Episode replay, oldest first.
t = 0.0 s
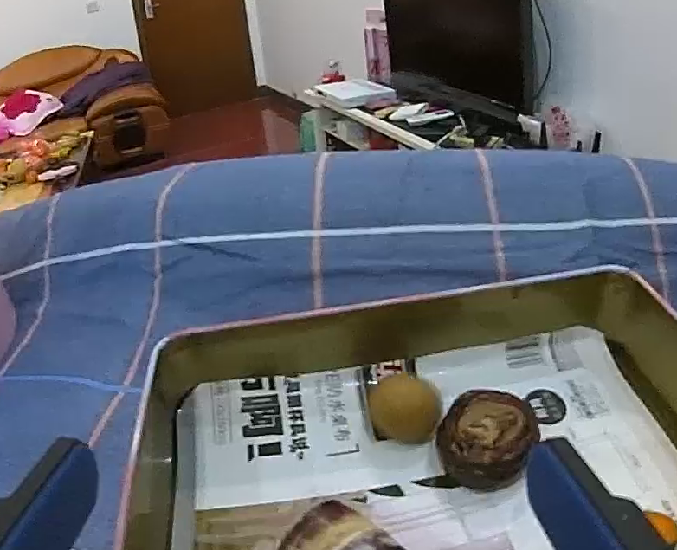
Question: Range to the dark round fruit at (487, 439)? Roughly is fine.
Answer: 17 cm

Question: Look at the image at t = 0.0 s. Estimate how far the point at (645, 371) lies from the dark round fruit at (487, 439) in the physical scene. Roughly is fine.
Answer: 9 cm

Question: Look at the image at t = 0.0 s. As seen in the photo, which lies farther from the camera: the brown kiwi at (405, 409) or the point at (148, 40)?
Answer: The point at (148, 40)

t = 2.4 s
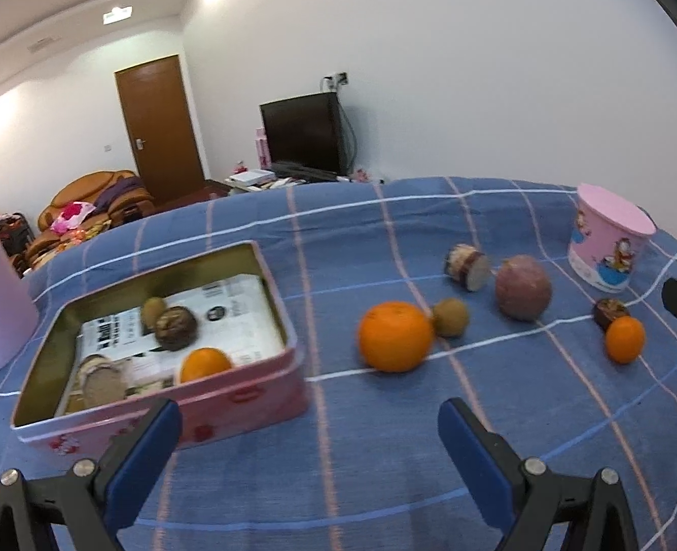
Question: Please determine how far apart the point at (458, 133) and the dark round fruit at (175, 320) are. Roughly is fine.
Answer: 120 cm

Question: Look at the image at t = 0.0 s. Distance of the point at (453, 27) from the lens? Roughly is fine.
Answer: 155 cm

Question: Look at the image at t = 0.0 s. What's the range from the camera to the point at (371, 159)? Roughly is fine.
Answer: 29 cm

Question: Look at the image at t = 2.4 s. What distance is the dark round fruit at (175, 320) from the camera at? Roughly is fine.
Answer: 21 cm

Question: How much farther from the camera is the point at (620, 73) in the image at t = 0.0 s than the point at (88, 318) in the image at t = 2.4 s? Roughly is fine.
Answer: 97 cm

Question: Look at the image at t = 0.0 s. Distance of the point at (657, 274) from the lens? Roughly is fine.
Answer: 24 cm

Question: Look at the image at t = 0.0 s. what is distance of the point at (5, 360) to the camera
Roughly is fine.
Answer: 26 cm

